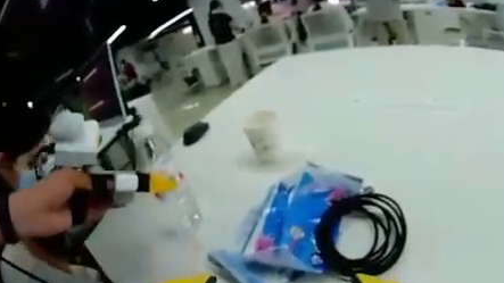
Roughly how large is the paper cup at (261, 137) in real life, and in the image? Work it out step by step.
Actual span ≈ 9.8 cm
Endpoints: (258, 112), (265, 162)
Span in pixels = sqrt((265 - 258)^2 + (162 - 112)^2) = 50 px
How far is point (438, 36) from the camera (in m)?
2.24
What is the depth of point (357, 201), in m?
0.29
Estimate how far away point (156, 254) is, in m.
0.35
